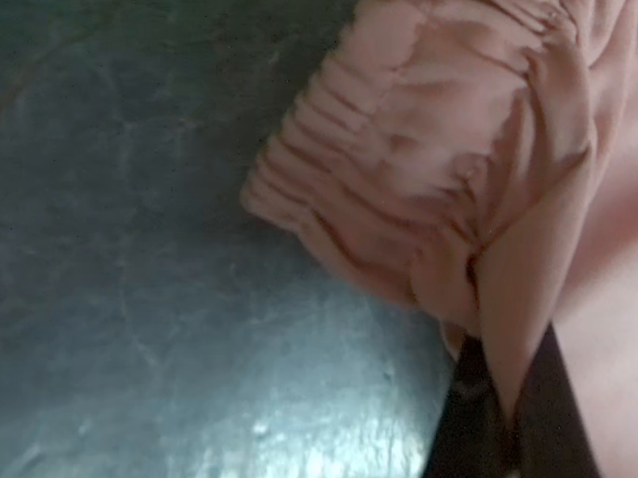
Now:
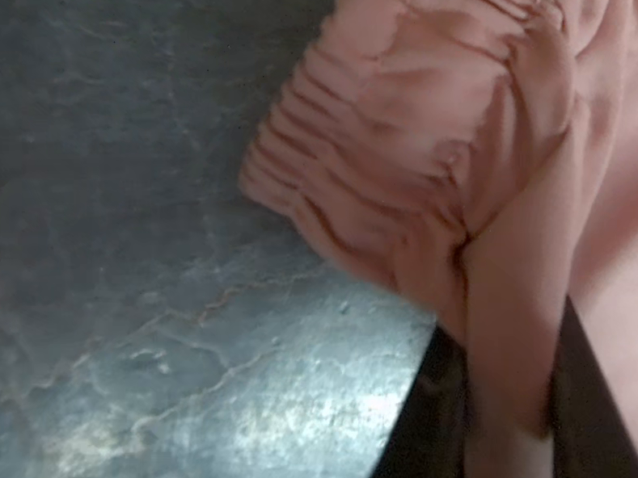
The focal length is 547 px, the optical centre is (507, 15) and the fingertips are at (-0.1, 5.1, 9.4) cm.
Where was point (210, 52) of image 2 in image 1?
[169, 257]
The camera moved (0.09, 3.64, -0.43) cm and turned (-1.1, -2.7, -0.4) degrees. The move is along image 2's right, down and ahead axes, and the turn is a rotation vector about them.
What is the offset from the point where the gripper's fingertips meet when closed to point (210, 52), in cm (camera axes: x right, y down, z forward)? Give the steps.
Same point in image 1: (169, 257)
Lens distortion: small
Corrected for the turn = (169, 257) rotated by (1.1, 2.7, 0.4) degrees = (205, 236)
Parallax in y = 236 - 52 = 184 px
Pixels from centre = 236 - 15 = 221 px
Depth = (focal length * move down - pixels from centre * move ahead) / parallax = (547 * 3.64 - 221 * (-0.43)) / 184 = (1991.08 - (-95.03)) / 184 = 2086.11 / 184 = 11.3 cm
Right of the camera = (x - centre x) * depth / focal length = (210 - 507) * 11.3 / 547 = -6.1 cm
Down from the camera = (y - centre y) * depth / focal length = (52 - 15) * 11.3 / 547 = 0.8 cm
From the fingertips = (right, down, depth) - fingertips = (-6.1, 0.8, 11.3) - (-0.1, 5.1, 9.4) = (-6.0, -4.3, 1.9) cm
Would the fingertips close on that exact spot? no
